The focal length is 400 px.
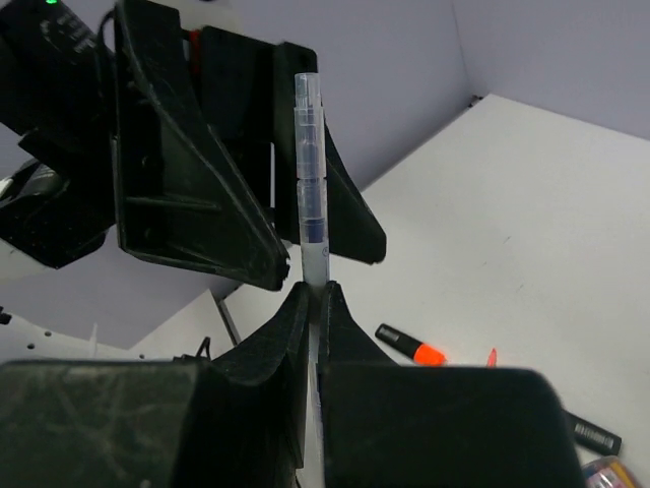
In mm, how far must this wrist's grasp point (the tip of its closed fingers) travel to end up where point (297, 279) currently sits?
582

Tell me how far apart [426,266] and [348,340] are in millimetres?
555

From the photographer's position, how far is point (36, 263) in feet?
0.911

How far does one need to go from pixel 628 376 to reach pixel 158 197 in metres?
0.496

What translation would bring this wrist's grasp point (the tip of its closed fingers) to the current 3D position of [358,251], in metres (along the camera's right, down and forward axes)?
(0.016, -0.015, 0.020)

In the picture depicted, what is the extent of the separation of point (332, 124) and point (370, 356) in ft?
2.379

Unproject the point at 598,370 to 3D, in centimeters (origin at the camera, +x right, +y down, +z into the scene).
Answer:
(29.5, 14.4, 43.9)

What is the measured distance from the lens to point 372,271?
2.186 feet

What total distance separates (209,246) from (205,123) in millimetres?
47

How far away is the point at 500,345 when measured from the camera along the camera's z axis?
503 mm

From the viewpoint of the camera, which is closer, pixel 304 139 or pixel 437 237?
pixel 304 139

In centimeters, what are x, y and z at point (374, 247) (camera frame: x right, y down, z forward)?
(1.7, 0.3, 16.4)

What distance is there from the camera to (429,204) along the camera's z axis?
0.706 metres

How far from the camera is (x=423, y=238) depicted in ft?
2.186

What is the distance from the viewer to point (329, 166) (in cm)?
17.7

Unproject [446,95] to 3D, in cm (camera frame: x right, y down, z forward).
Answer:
(24.3, -31.5, 85.7)

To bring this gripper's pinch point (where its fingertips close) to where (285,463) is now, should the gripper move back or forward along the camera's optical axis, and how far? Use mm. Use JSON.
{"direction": "back", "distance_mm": 79}

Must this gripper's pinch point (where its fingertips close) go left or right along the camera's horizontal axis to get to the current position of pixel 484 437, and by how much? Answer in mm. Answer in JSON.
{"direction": "right", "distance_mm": 17}

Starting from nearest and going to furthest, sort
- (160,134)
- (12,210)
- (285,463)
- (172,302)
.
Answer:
(285,463) < (160,134) < (12,210) < (172,302)

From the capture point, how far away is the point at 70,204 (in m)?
0.245

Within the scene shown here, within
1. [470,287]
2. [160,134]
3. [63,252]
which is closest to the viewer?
[160,134]

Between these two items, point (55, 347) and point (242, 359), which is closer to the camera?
point (242, 359)

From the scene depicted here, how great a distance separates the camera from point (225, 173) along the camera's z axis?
0.141 meters

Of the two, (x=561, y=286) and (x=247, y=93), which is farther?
(x=561, y=286)

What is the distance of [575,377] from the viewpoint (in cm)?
44.4

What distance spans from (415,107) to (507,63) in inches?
7.36

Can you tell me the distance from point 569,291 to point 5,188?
583 millimetres
